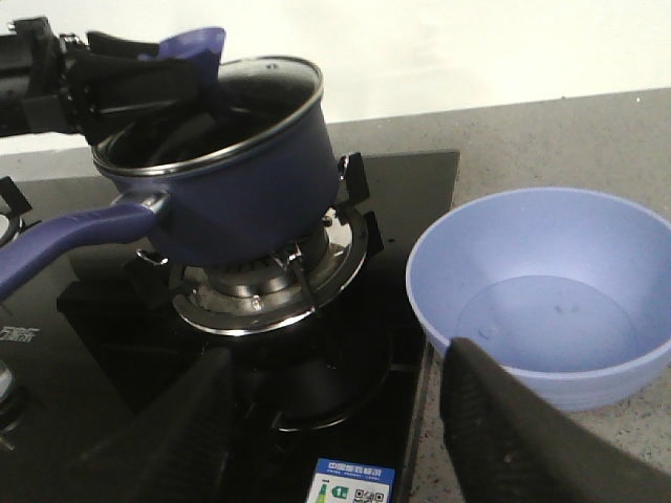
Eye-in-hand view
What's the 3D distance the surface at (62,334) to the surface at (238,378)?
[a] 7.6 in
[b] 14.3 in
a

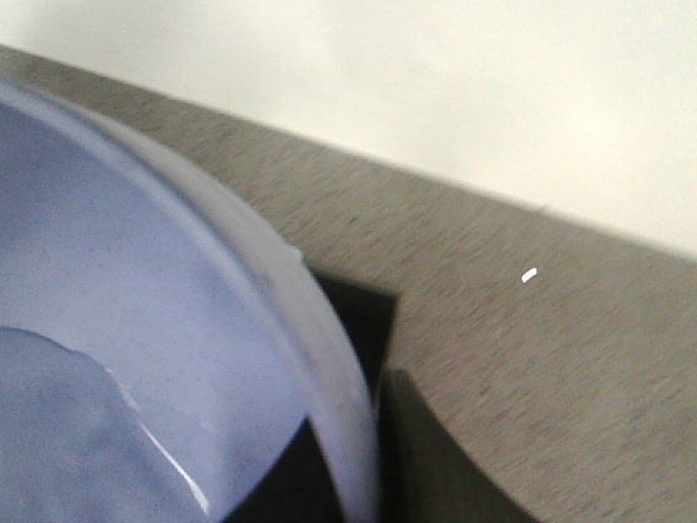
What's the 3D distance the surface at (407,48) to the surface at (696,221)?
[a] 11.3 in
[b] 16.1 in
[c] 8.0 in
a

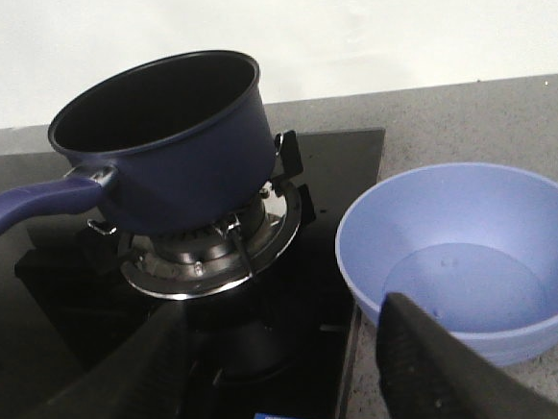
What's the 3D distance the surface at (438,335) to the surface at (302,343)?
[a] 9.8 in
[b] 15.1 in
a

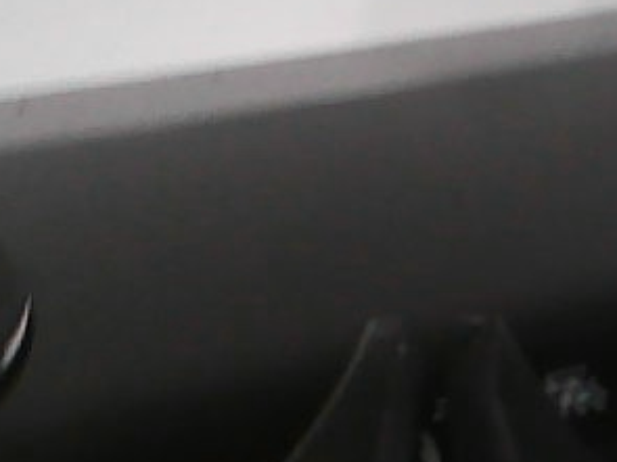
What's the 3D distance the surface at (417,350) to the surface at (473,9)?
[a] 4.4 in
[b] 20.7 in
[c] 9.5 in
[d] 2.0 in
b

